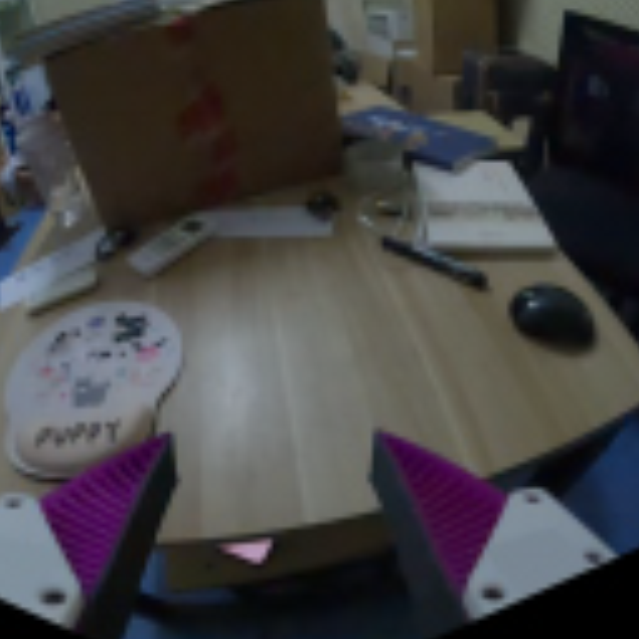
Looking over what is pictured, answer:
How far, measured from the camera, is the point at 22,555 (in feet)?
0.23

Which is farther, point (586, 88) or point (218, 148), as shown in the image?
point (586, 88)

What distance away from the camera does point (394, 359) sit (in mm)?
429

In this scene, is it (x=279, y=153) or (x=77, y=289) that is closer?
(x=77, y=289)

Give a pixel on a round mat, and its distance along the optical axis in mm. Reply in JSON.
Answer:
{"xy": [93, 384], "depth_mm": 426}

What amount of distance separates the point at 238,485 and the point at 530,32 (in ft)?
7.71

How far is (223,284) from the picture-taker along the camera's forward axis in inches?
21.11

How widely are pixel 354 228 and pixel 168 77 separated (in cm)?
33.9

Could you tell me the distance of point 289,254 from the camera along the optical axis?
1.866 ft

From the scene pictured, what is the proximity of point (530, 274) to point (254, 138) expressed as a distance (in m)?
0.44

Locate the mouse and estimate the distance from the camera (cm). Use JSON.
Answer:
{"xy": [550, 314], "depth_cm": 41.0}

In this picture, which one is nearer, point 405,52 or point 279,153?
point 279,153

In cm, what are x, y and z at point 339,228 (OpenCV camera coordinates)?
(2.9, -12.4, 60.2)

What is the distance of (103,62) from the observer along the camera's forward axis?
1.547ft

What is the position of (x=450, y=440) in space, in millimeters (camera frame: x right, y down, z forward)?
(114, 105, 358)

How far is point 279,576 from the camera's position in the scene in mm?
571

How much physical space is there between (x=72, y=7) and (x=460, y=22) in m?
3.19

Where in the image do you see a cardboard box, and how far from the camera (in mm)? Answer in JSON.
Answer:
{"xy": [193, 103], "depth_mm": 556}

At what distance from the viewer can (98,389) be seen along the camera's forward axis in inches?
16.53

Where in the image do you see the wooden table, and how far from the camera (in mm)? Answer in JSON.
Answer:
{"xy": [304, 364], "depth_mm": 434}

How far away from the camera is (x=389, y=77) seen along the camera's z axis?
2.50 meters
